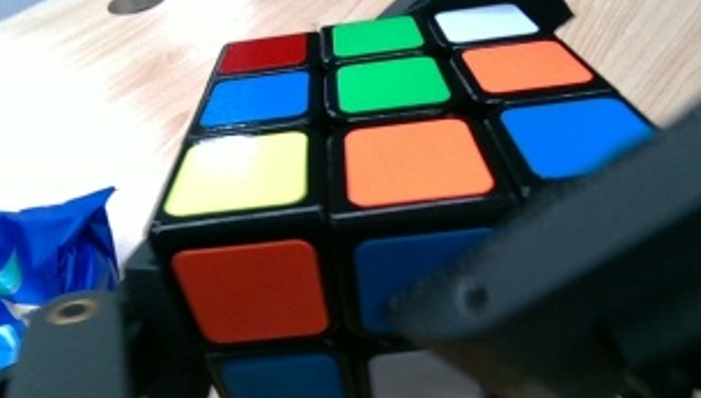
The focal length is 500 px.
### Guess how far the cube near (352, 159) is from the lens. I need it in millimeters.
Approximately 54mm

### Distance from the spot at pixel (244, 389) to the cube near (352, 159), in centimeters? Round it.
Approximately 3cm

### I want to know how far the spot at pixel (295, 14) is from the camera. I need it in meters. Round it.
Approximately 0.36m

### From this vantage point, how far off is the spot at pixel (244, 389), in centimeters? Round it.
Approximately 6cm

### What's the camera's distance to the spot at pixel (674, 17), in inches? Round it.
Approximately 12in

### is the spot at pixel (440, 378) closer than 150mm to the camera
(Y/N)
Y

